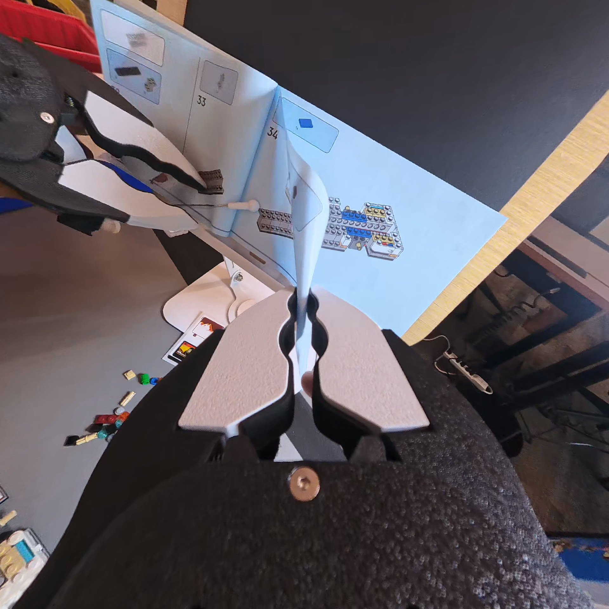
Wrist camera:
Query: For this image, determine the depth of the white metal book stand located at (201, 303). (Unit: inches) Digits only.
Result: 15.0
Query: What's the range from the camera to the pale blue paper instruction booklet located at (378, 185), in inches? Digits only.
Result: 7.3
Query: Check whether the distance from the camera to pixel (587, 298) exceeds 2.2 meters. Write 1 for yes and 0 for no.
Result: 0
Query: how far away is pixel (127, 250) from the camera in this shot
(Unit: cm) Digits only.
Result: 40.1
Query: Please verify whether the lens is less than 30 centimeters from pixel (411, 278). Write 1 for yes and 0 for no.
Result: 1
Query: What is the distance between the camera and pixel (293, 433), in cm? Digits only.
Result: 31.2
